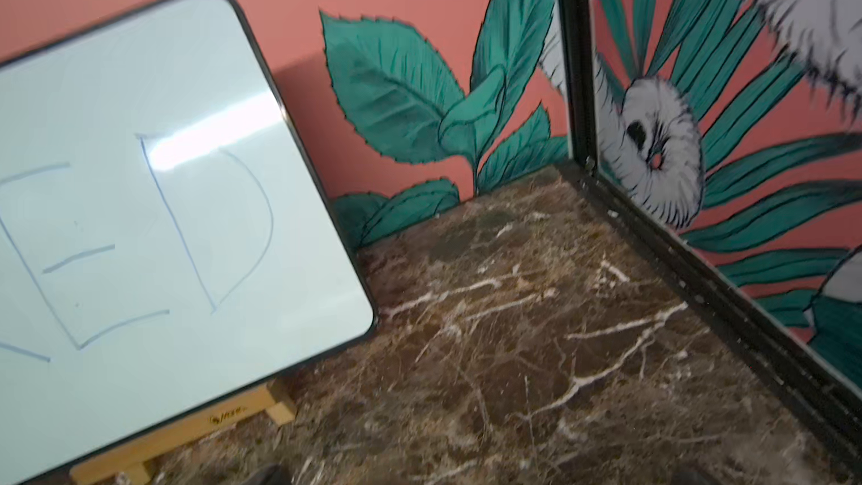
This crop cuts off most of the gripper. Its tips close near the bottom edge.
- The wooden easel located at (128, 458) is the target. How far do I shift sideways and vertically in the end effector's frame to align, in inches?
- Left 13.2 inches, down 9.1 inches
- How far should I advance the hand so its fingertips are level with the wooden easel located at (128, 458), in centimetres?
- 18.0 centimetres
